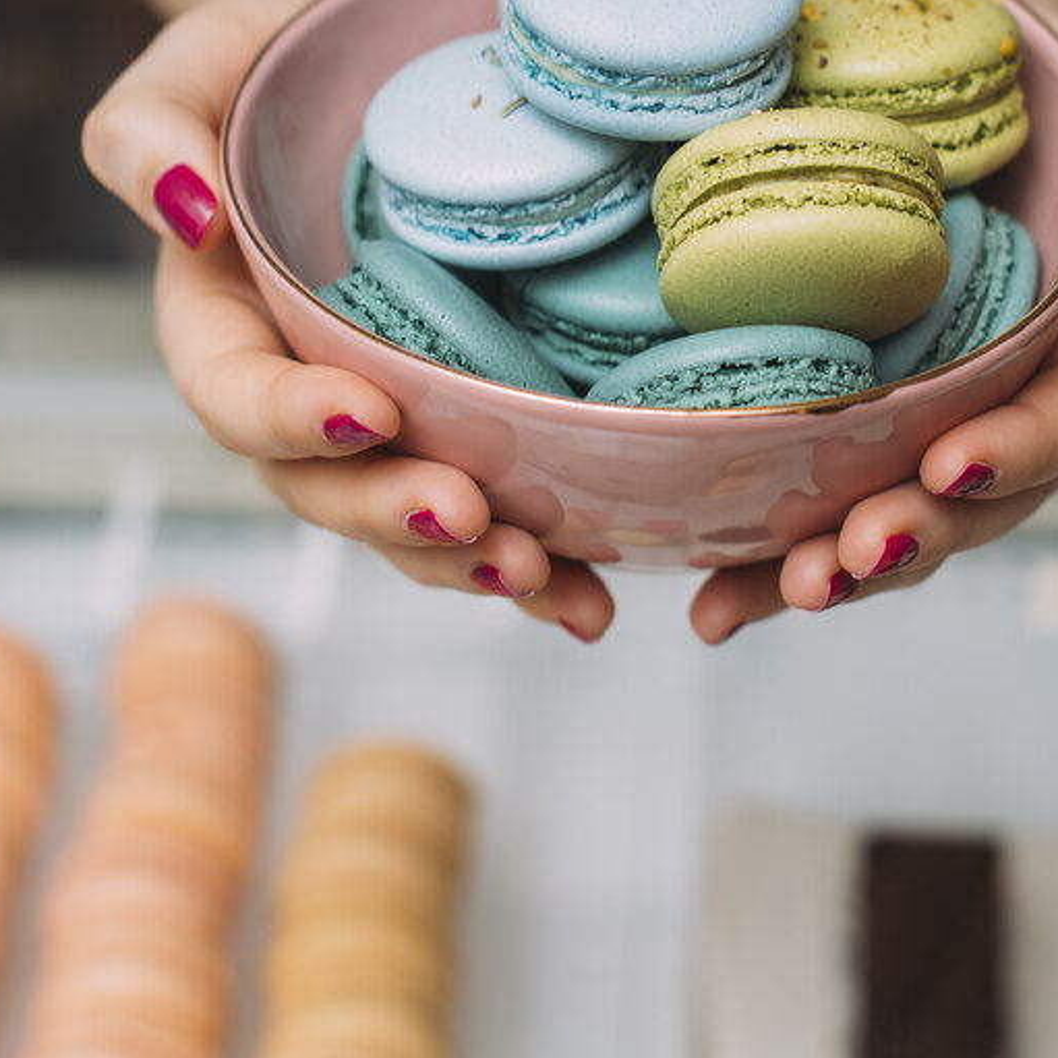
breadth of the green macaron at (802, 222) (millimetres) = 44
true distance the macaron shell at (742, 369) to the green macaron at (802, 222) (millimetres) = 24
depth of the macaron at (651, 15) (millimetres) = 413
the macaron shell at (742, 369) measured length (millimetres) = 44
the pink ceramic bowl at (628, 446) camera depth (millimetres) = 371
